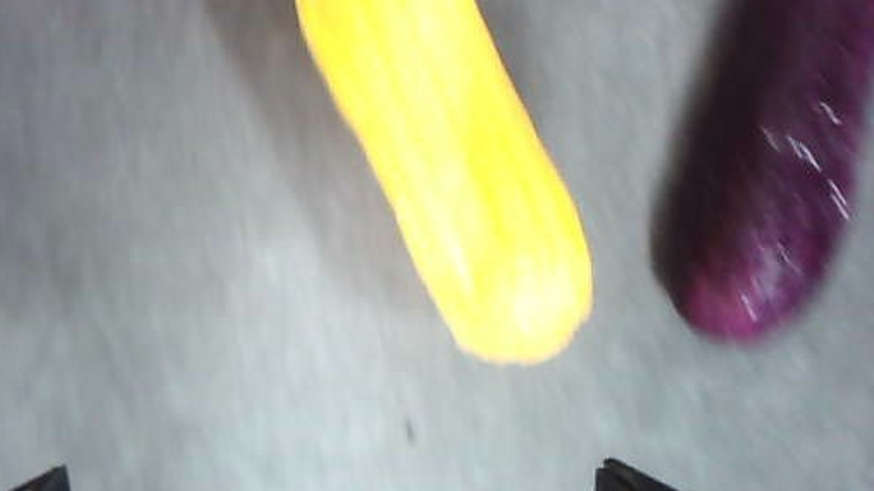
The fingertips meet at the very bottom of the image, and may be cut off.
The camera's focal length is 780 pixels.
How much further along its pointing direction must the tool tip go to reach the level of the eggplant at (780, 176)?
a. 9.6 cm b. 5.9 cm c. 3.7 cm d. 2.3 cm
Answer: a. 9.6 cm
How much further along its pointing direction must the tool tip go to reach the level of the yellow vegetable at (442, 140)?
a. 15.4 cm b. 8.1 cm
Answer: b. 8.1 cm
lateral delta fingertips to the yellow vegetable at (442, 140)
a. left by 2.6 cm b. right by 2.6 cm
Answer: b. right by 2.6 cm
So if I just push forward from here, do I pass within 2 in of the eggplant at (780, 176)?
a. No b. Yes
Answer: a. No
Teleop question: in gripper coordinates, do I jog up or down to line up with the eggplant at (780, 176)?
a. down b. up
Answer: b. up
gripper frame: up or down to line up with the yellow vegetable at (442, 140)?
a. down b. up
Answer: b. up
